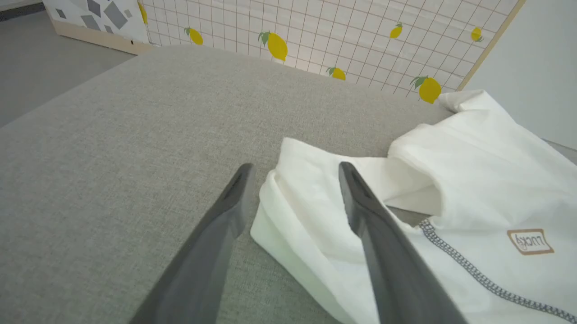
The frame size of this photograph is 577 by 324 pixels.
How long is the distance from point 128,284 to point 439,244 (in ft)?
0.71

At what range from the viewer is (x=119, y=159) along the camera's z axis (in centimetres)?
18.8

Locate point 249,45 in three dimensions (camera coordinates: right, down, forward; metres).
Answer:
(-0.148, -0.427, 0.866)

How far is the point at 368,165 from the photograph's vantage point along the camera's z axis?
0.20 meters

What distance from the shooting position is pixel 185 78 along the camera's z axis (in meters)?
0.30

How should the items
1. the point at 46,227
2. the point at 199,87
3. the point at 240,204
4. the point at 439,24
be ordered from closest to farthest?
the point at 240,204 → the point at 46,227 → the point at 199,87 → the point at 439,24

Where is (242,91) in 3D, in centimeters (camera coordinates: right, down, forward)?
(-5.9, -8.2, 29.1)

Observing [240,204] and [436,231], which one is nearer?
[240,204]

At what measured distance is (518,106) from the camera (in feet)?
3.06

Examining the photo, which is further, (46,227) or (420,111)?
(420,111)

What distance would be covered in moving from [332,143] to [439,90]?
79.1 cm

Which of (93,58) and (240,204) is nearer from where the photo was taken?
(240,204)

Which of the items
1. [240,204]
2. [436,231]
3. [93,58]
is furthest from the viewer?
[93,58]

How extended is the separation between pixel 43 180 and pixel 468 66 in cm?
102.9

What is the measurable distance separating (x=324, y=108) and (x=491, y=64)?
98.0 centimetres

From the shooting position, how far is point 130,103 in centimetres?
24.6

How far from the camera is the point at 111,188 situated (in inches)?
6.60

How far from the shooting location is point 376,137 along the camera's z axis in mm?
252

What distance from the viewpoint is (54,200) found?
0.505ft

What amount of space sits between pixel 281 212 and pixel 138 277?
0.305ft

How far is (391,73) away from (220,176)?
32.27 inches

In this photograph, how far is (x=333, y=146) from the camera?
230 mm

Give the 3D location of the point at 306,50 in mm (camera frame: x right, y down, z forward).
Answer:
(73, -386, 825)
